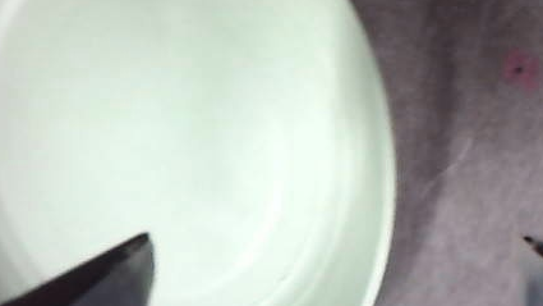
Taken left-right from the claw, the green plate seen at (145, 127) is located 7.4cm to the left.
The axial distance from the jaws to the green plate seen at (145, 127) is 9.4cm.
